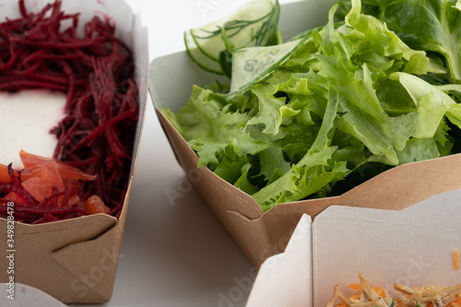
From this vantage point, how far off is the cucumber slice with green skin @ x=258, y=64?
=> about 49.3 cm
